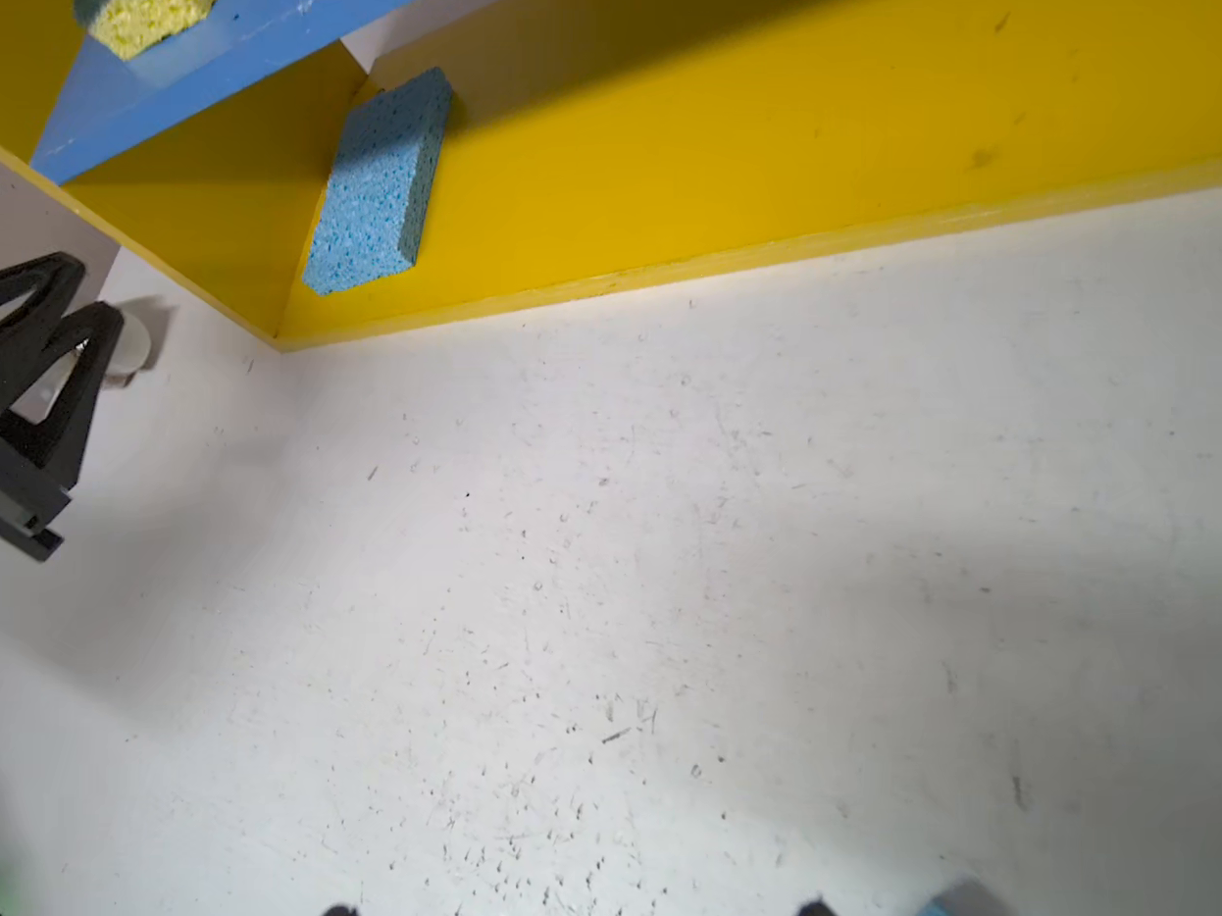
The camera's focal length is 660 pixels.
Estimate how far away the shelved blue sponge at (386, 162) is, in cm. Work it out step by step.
Physical span ≈ 12.2 cm
Edge pixels: (354, 286), (408, 81)
Span in the image = sqrt((408 - 354)^2 + (286 - 81)^2) = 212 px
Distance = focal length * physical span / span in the image = 660 * 12.2 / 212 = 38.0 cm
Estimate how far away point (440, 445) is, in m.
0.33
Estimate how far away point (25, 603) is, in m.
0.49
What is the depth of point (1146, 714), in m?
0.17
